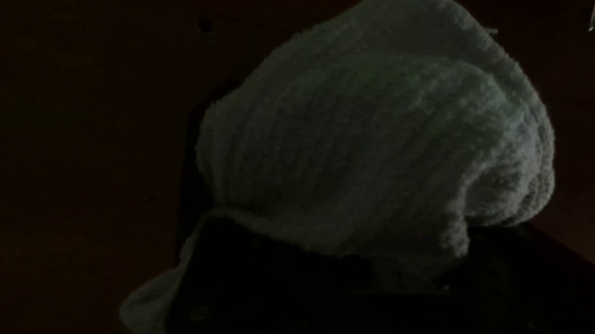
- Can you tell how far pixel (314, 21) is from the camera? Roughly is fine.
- 23 cm
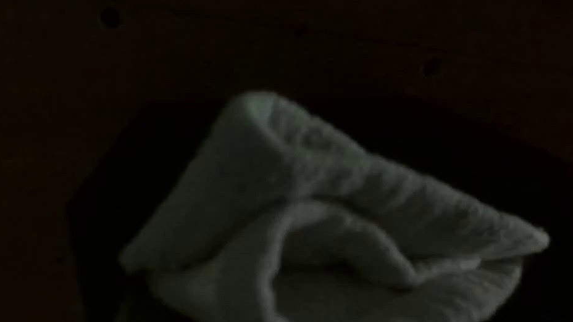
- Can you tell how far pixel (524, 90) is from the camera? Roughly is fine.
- 25 cm
